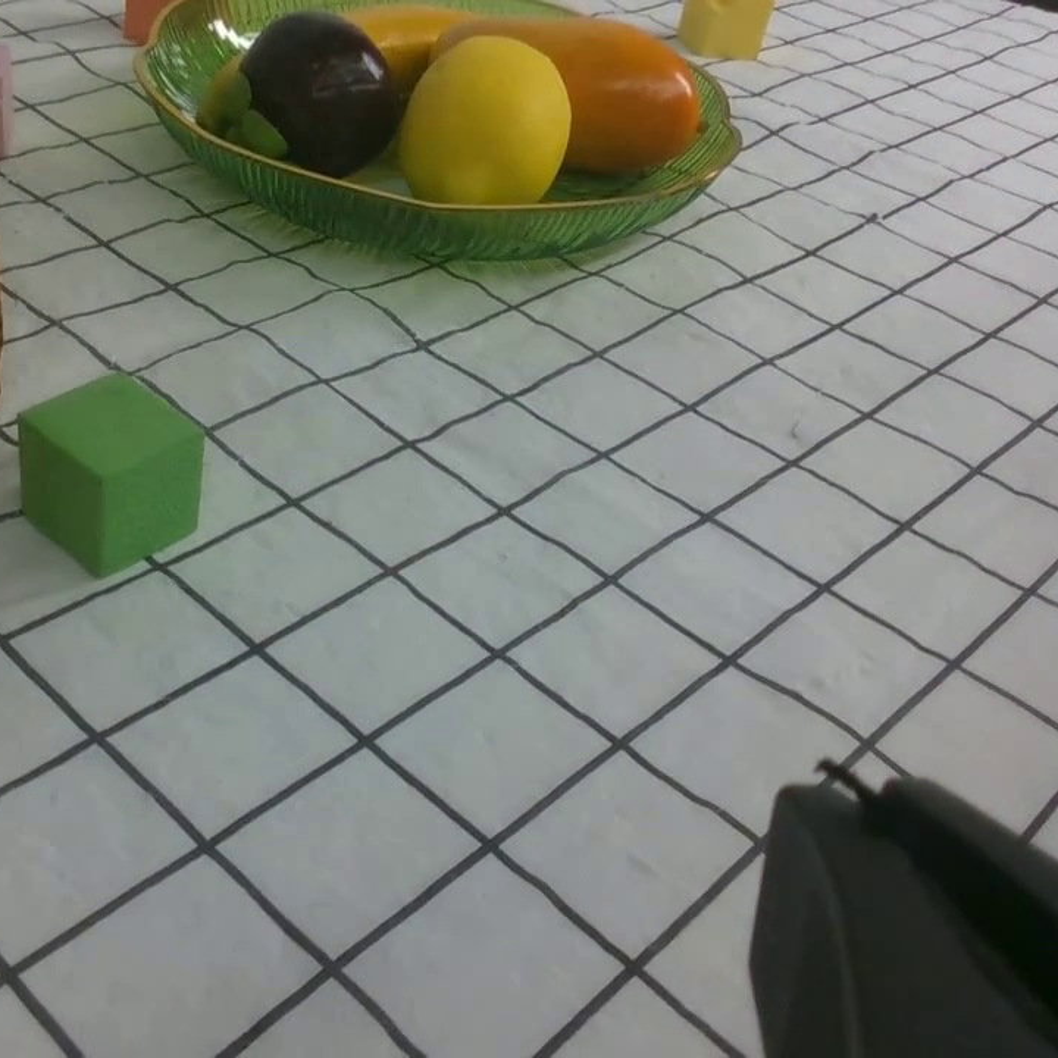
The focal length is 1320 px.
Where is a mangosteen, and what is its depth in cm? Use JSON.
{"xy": [303, 100], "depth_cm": 51.7}
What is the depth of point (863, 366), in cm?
49.5
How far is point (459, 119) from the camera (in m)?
0.497
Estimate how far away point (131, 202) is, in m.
0.535
